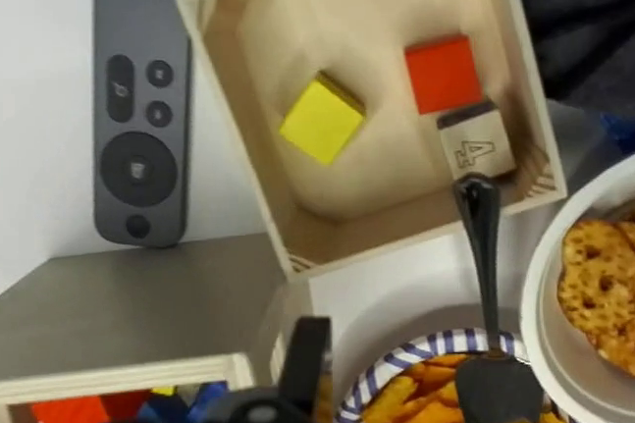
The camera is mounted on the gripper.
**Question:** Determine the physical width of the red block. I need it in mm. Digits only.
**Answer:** 30

